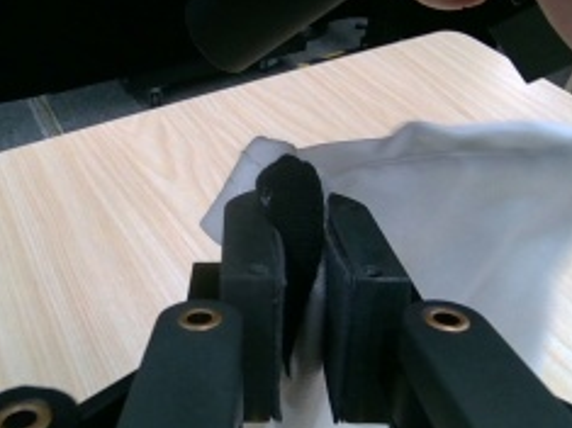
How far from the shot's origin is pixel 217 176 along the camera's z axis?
362mm

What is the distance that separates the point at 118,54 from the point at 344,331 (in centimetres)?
149.3

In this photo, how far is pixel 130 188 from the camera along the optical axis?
34.5 centimetres

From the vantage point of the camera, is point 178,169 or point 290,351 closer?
point 290,351

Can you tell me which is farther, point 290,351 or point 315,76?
point 315,76

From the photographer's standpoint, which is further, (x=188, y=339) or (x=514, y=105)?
(x=514, y=105)

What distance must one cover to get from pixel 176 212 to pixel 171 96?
4.172ft

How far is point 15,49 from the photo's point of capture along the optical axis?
1.262 m

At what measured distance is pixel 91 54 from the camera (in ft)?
4.519

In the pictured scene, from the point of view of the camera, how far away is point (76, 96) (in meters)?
1.462

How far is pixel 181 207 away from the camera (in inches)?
13.32

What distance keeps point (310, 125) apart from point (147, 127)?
0.411 feet

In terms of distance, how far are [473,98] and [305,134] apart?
0.532 feet

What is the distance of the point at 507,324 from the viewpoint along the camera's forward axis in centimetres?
30.2

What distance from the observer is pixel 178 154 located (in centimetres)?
37.5

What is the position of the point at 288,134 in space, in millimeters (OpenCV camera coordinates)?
(1, -60, 402)

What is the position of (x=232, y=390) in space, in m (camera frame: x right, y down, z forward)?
(-0.006, 0.019, 0.057)

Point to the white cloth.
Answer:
(507, 210)
